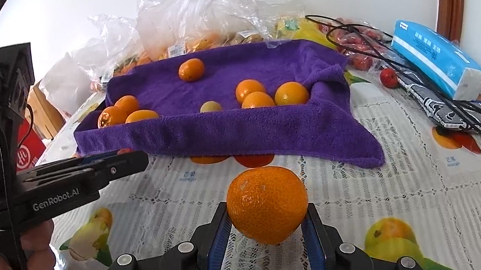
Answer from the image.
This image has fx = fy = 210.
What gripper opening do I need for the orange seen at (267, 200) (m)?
0.040 metres

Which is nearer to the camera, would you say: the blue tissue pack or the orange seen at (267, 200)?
the orange

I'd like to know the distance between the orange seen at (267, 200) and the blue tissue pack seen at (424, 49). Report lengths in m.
0.307 metres

